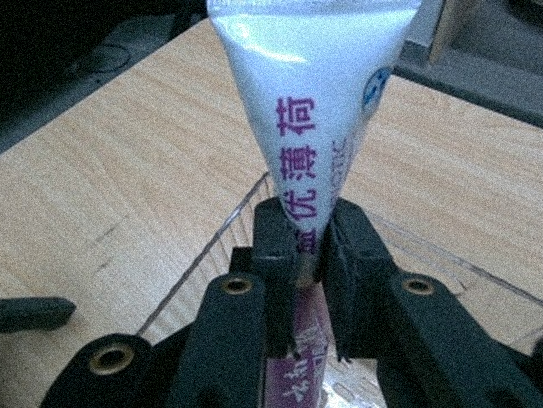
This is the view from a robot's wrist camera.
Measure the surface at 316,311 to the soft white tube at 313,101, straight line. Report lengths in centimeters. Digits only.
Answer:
5.8
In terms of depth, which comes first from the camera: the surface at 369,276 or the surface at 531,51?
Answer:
surface at 369,276
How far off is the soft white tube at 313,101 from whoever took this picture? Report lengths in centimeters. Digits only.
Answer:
7.0
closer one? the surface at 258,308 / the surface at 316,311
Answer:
surface at 258,308
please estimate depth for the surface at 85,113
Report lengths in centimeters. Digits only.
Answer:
35.2
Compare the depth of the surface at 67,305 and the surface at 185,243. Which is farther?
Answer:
surface at 185,243
